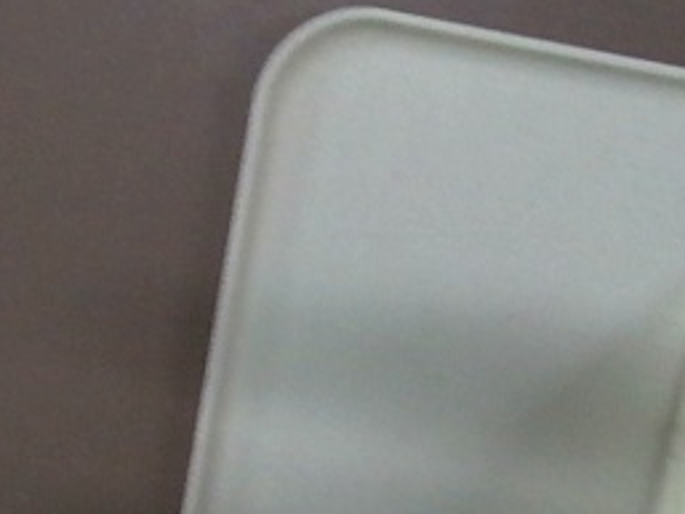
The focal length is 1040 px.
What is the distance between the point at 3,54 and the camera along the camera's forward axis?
34.0 centimetres

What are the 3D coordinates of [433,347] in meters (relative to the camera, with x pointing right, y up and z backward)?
(0.029, -0.030, -0.338)

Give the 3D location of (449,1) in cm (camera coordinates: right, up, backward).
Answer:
(3.3, 7.8, -32.6)

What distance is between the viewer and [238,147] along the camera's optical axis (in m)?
0.337

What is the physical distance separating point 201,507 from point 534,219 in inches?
5.85

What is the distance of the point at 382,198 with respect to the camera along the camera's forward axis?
0.333 meters

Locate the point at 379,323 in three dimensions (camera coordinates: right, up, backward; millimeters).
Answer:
(12, -22, -338)

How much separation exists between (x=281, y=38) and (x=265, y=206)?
53 mm

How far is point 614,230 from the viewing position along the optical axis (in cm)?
32.8

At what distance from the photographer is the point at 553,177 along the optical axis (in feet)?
1.075

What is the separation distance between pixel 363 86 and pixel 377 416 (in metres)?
0.107

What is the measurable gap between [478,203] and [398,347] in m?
0.053

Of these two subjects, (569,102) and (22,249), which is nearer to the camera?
(569,102)

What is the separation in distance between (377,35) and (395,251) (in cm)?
6.7

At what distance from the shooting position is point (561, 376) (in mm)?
335

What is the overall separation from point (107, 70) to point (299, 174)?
71mm

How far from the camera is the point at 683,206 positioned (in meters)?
0.325

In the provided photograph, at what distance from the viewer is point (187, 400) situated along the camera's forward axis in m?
0.349

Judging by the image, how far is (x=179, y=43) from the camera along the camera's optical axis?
33.5 cm
